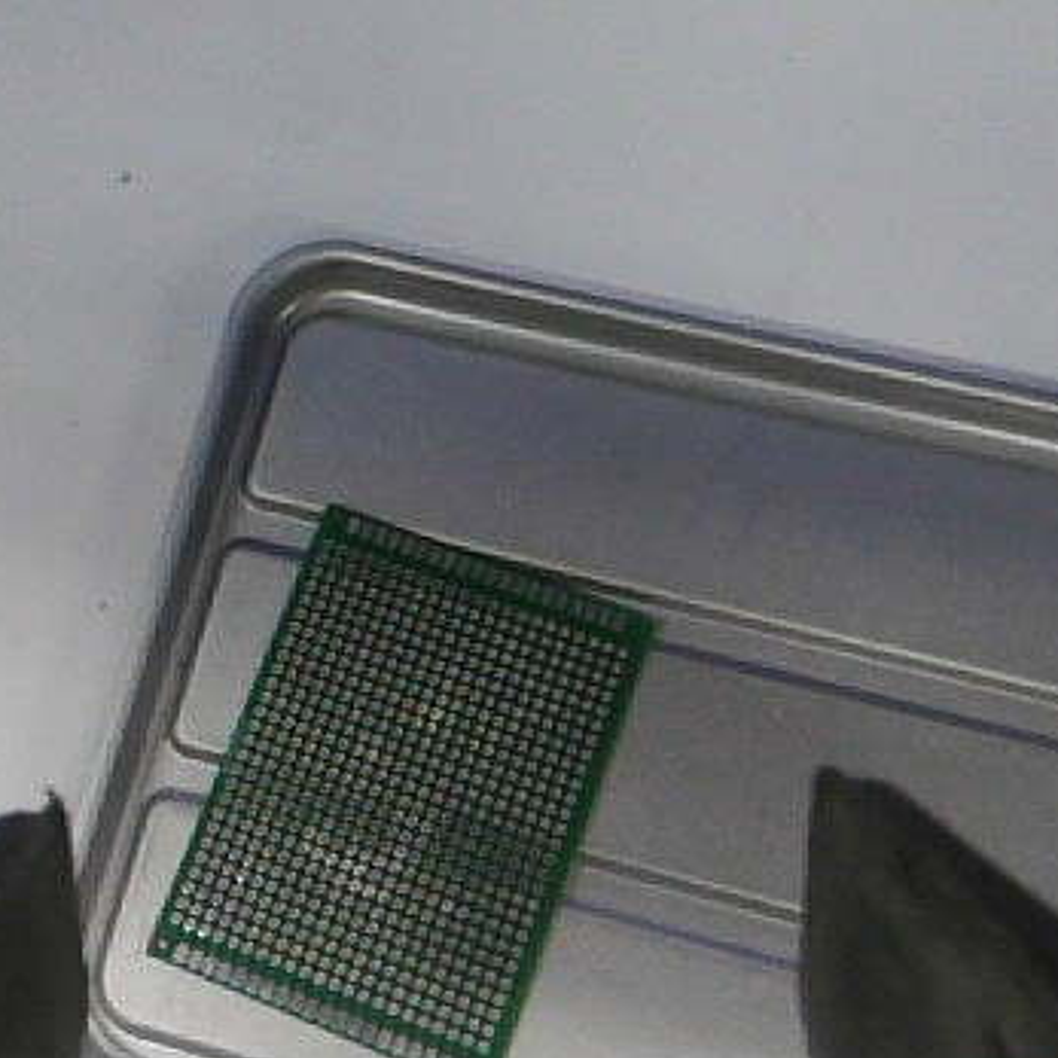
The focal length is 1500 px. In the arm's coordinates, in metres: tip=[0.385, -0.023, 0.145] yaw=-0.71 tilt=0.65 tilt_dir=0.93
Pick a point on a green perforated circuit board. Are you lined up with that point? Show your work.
Green perforated circuit board: pixel (397, 809)
Going straight down, the gripper lands at: (490, 925)
Gap right in the picture ≈ -0.015 m
Gap up in the picture ≈ 0.019 m
Picture right, in the arm's axes = (cos(yaw), sin(yaw)) = (cos(-0.71), sin(-0.71)) = (0.758, -0.652)
Picture up, in the arm's axes = (-sin(yaw), cos(yaw)) = (0.652, 0.758)
Move = gap right × picture right + gap up × picture up = -0.015 × (0.758, -0.652) + 0.019 × (0.652, 0.758) = (0.001, 0.024) m
New position = tip + move = (0.385, -0.023) + (0.001, 0.024) = (0.386, 0.001) m
Distance to move = √(0.001² + 0.024²) = 0.024 m
Lined up (within 0.02 m)? 0.024 ≥ 0.02, so no
